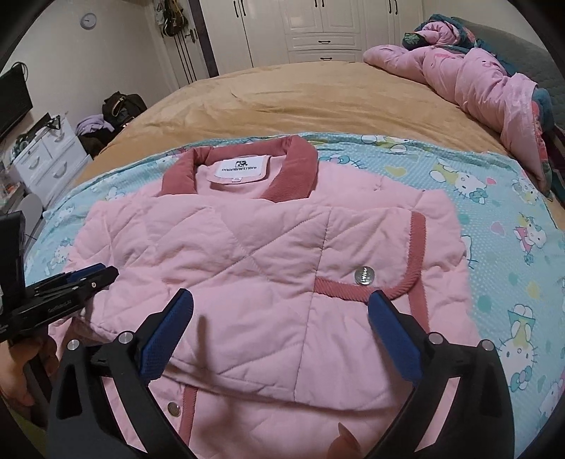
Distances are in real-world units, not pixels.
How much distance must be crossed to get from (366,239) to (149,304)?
16.2 cm

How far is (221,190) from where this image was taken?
287 mm

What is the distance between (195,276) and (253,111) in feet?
1.69

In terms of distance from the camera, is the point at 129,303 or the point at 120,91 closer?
the point at 129,303

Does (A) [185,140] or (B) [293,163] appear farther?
(A) [185,140]

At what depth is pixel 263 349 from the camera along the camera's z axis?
10.9 centimetres

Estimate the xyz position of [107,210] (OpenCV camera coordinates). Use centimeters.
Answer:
(-25.1, -3.1, 24.0)

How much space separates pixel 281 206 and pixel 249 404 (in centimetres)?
15.9

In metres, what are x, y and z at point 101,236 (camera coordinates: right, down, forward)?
(-0.245, 0.006, 0.222)

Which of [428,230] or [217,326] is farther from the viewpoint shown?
[428,230]

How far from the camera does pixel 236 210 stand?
173 mm

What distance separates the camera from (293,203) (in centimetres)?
17.4

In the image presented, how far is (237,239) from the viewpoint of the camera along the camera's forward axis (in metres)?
0.16

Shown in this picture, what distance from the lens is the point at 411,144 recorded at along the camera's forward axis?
32.9cm

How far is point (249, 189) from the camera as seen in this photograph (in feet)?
0.93

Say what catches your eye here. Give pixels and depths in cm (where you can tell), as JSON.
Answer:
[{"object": "quilted jacket", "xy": [247, 268], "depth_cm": 14.5}, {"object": "neck label", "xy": [240, 170], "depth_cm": 30.5}, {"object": "crumpled coat", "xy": [470, 74]}, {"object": "collar", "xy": [293, 166], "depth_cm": 26.8}, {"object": "blue sheet", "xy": [501, 226]}, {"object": "bed cover", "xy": [300, 102], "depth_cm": 52.4}]

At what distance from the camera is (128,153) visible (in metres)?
0.53

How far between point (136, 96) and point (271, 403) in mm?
2495
